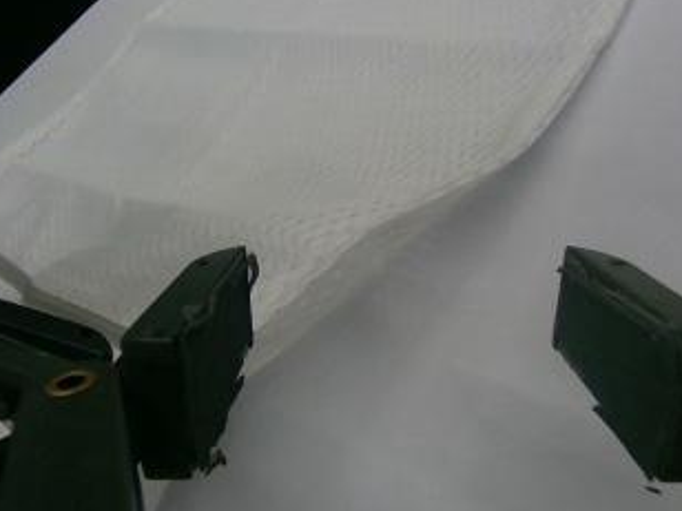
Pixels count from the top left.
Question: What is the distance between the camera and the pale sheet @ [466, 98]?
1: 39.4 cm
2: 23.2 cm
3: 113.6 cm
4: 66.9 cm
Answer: 2

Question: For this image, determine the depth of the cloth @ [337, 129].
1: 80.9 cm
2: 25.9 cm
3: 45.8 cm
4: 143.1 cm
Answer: 2

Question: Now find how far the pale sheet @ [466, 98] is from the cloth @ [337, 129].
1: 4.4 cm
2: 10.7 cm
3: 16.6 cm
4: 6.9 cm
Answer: 4

